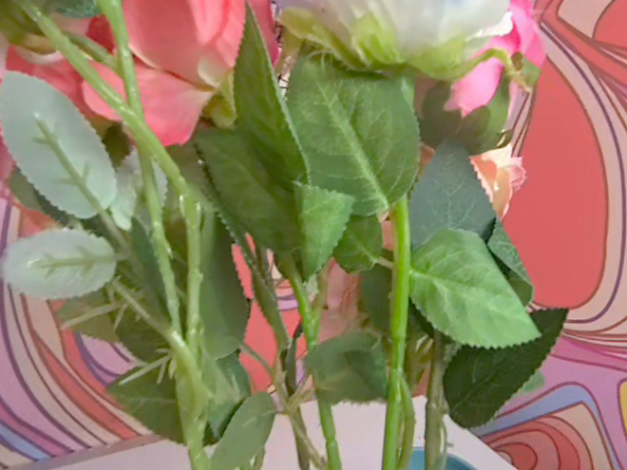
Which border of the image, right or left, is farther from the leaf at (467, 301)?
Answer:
left
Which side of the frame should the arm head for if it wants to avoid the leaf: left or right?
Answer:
left
